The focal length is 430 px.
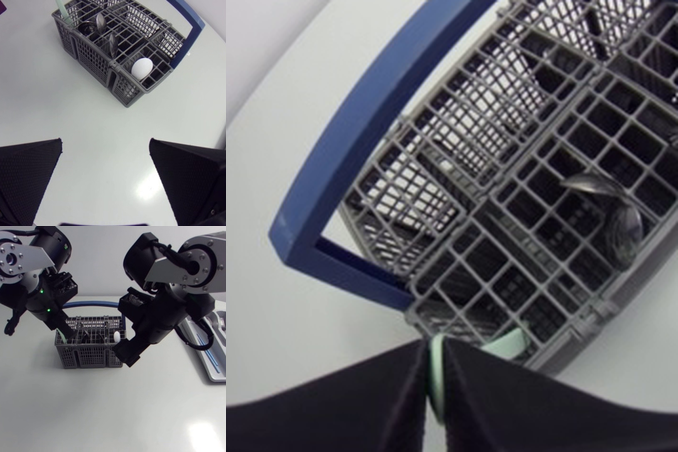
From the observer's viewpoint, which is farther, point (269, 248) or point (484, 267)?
point (269, 248)

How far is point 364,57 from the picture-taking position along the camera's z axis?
0.455 metres

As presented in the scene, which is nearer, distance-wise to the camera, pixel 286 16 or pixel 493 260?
pixel 493 260

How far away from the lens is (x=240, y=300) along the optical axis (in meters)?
0.449

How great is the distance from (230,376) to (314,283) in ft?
0.562

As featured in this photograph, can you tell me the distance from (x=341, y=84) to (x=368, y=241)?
0.293 m

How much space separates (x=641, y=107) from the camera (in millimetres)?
182

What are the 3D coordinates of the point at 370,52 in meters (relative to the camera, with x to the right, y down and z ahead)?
(-0.091, -0.196, 0.453)

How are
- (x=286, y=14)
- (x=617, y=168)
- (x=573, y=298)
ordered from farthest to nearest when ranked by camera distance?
(x=286, y=14) > (x=617, y=168) > (x=573, y=298)

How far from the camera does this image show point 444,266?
20.4 cm

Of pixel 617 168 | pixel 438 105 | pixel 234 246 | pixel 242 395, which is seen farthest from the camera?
pixel 234 246

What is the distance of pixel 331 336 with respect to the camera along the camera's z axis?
37.7 cm

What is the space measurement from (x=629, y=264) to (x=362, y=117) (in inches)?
4.44

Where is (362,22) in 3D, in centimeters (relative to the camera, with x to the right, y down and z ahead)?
(-10.7, -24.8, 47.6)

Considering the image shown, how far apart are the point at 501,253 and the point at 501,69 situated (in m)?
0.110

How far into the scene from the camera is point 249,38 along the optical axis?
0.503m

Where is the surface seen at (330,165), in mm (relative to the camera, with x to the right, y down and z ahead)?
(-38, -19, 129)

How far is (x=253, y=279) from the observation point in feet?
1.465

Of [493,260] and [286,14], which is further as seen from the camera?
[286,14]

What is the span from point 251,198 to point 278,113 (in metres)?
0.114

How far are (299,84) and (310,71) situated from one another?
0.072 feet

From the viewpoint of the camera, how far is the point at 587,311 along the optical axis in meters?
0.164

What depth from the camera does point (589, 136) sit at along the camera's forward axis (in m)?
0.194
